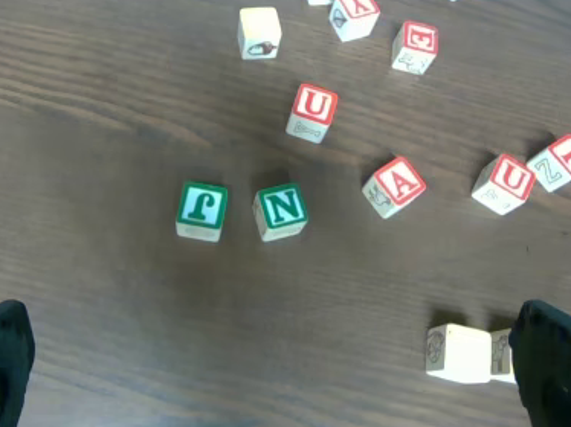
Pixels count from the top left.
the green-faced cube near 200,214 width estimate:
30 mm
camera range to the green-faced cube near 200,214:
328 mm
